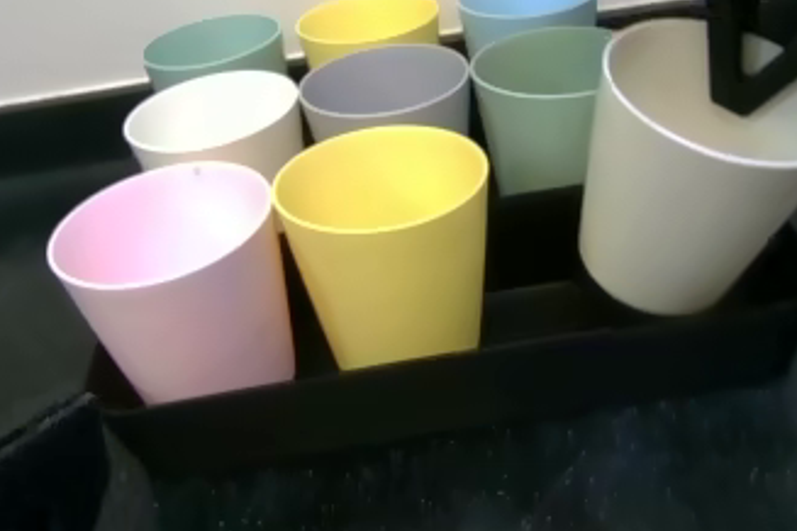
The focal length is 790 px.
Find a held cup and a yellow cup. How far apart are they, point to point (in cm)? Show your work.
Held cup: pixel (695, 183), depth ~ 23.5 cm
Yellow cup: pixel (386, 242), depth ~ 25.1 cm
Offset in the image plane ~ 9.5 cm
Depth offset = 25.1 - 23.5 = 1.6 cm
Distance = sqrt(offset in the image plane**2 + depth offset**2) = sqrt(9.5**2 + 1.6**2) = 9.6 cm
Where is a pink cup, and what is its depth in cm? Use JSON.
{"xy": [176, 293], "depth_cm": 24.7}
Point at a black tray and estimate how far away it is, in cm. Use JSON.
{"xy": [481, 373], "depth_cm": 27.5}
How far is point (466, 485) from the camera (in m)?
0.275
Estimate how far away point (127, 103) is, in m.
0.531
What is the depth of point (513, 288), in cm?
36.1
